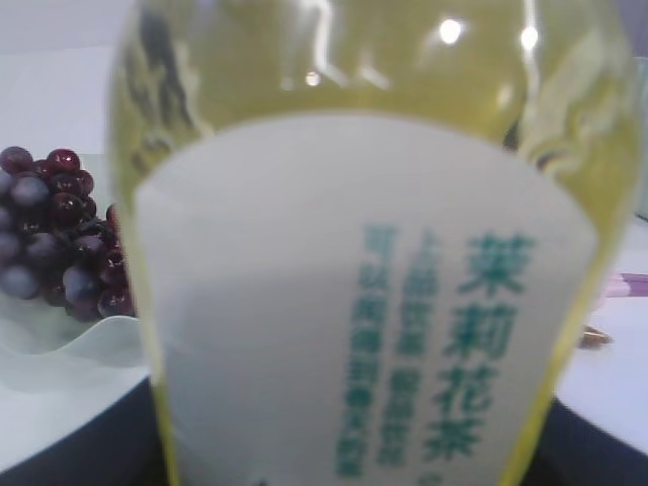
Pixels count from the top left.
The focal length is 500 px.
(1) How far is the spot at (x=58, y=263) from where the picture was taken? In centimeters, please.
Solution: 28.1
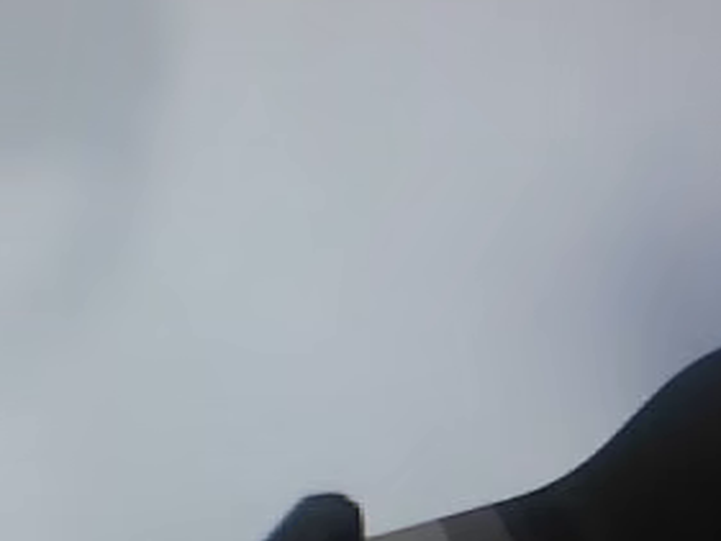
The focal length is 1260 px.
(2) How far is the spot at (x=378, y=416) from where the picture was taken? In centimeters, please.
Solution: 29.9
